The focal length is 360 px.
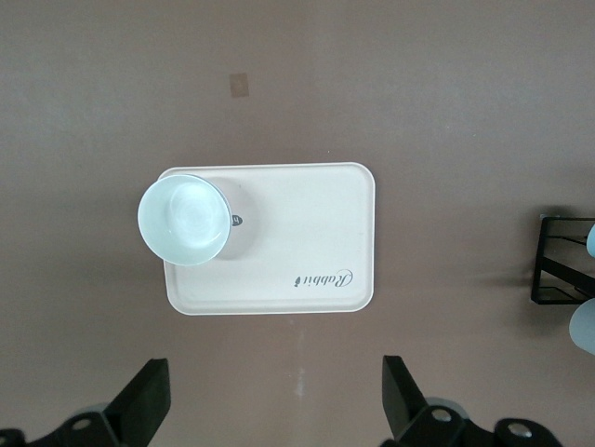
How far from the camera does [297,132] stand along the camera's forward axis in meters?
0.49

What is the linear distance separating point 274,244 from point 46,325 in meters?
0.39

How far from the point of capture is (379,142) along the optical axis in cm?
49.7

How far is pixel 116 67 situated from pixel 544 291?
2.268ft

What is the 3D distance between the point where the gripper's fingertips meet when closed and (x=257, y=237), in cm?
36.9

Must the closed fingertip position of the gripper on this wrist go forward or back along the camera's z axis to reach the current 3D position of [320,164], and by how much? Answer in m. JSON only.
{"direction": "forward", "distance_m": 0.337}

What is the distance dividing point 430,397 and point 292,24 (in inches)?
23.45

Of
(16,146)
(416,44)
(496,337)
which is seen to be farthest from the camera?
(496,337)

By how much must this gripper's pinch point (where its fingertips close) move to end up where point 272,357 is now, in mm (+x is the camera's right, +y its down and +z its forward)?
(-33, 143, 406)

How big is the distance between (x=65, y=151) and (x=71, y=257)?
0.514ft

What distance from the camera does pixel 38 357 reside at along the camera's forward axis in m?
0.57

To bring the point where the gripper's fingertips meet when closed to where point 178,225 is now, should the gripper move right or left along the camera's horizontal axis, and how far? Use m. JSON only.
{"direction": "left", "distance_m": 0.160}

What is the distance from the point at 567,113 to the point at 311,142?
13.78 inches

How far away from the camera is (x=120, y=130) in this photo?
49.7cm

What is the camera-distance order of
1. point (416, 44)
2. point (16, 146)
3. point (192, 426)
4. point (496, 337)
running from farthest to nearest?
1. point (192, 426)
2. point (496, 337)
3. point (16, 146)
4. point (416, 44)

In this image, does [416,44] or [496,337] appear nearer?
[416,44]

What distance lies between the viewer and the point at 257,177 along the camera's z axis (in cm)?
50.8

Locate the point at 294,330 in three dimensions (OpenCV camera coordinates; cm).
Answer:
(-1.0, 15.9, 56.0)

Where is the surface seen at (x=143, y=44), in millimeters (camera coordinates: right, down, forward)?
(-207, -242, 472)

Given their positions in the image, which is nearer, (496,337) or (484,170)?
(484,170)

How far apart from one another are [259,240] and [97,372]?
35.0 centimetres

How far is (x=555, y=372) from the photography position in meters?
0.57

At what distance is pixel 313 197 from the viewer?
1.684ft

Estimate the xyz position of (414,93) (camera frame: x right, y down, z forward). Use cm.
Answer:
(15.3, -18.0, 48.2)

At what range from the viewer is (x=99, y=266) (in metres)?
0.54

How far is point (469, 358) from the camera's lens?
568 mm

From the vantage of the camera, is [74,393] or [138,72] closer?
[138,72]
